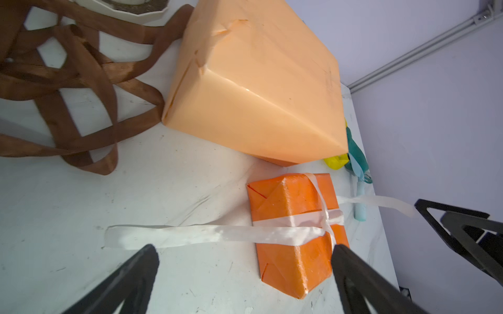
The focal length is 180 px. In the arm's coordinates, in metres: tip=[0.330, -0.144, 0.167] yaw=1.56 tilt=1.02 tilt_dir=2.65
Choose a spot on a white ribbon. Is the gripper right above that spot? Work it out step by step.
White ribbon: at (190, 234)
Spot straight below the gripper: (170, 241)
Error right in the image: about 0.023 m
Error up in the image: about 0.007 m
Image right, in the arm's axes = (cos(yaw), sin(yaw)) = (cos(1.56), sin(1.56)) = (0.011, 1.000)
Image up, in the arm's axes = (-sin(yaw), cos(yaw)) = (-1.000, 0.011)
Move = error right * image right + error up * image up = 0.023 * (0.011, 1.000) + 0.007 * (-1.000, 0.011) = (-0.007, 0.023) m
New position = tip + move = (0.330, -0.144) + (-0.007, 0.023) = (0.323, -0.121) m
Distance to move = sqrt((-0.007)^2 + 0.023^2) = 0.024 m
Lined up (within 0.02 m)? 0.024 >= 0.02, so no
